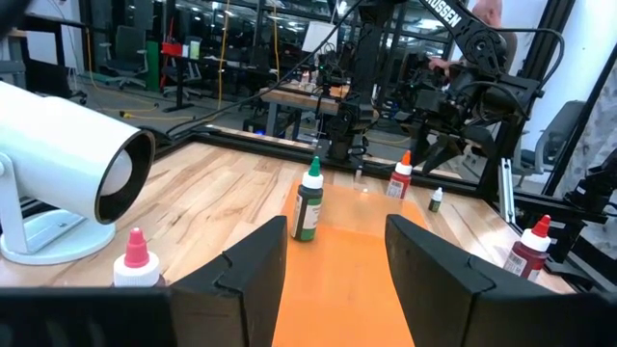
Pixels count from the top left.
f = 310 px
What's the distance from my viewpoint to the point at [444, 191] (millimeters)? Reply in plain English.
The camera sees the point at [444, 191] at a depth of 756 mm.
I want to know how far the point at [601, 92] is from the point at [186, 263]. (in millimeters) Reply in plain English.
Between the point at [601, 92] and the point at [186, 263], the distance is 3246 mm.
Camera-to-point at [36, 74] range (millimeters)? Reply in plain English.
The distance between the lens and the point at [36, 74] is 2829 mm.
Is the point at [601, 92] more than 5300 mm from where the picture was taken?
No.
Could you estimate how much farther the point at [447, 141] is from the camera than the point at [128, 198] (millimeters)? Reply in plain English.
Relative to the camera, the point at [447, 141] is deeper than the point at [128, 198] by 173 mm.
